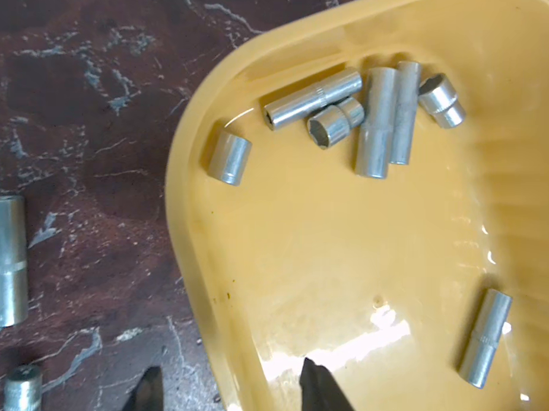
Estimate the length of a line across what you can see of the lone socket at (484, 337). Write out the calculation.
Physical size: about 4.5 cm
Edges: (469, 382), (500, 292)
Size in pixels = sqrt((500 - 469)^2 + (382 - 292)^2) = 95 px
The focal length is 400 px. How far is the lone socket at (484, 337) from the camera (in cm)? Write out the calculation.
Depth = focal length * physical size / size in pixels = 400 * 4.5 / 95 = 18.9 cm
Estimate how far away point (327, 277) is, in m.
0.19
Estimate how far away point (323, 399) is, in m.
0.08
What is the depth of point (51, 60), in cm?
17.3
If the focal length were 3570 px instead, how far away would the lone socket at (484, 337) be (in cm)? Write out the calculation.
Depth = focal length * physical size / size in pixels = 3570 * 4.5 / 95 = 169.1 cm
